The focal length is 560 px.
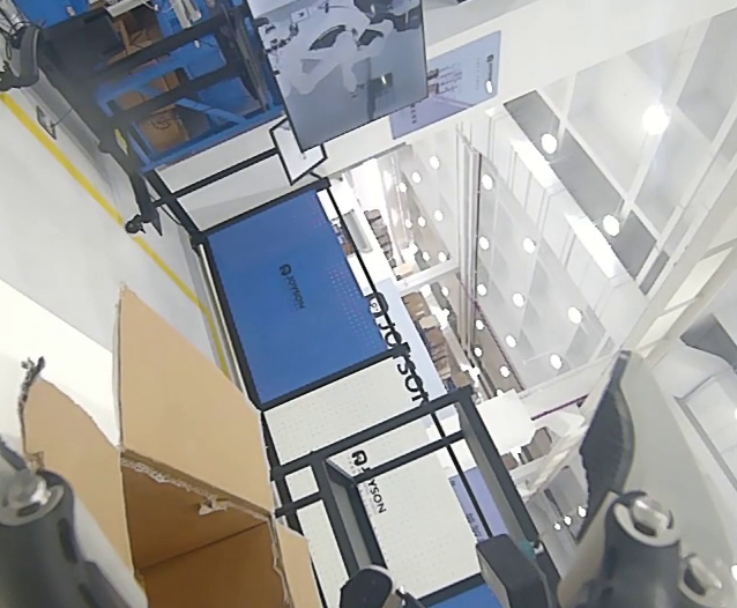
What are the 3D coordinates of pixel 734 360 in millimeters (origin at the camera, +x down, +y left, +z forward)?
(894, -5873, 8875)

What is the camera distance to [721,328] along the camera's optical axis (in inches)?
356.30

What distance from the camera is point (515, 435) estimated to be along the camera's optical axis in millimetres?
7981

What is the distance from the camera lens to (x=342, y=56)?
285.7 centimetres

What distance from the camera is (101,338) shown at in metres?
2.16

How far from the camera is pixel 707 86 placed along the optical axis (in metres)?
6.88

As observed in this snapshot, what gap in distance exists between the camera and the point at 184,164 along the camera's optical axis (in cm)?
368.7

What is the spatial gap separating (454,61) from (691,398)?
24.673ft

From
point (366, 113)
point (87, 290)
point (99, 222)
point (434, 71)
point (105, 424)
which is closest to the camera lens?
point (105, 424)

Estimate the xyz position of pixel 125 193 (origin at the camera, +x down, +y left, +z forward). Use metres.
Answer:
(-0.633, 1.394, 3.144)

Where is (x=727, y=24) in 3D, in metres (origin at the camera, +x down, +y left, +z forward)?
(-3.192, -4.102, 6.417)

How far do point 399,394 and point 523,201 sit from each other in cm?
542.3

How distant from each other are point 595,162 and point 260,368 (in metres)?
6.33

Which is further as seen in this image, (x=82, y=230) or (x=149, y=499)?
(x=82, y=230)

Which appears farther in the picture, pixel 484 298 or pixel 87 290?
pixel 484 298

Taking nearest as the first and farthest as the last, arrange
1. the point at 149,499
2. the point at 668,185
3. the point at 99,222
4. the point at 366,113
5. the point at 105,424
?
the point at 149,499, the point at 105,424, the point at 99,222, the point at 366,113, the point at 668,185

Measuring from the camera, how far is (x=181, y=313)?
3265 mm

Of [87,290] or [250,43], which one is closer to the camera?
[87,290]

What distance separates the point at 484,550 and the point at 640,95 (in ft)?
26.32

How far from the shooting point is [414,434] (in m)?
3.35

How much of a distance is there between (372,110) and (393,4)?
596mm

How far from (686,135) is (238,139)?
6.07 meters

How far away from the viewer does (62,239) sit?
7.193 ft
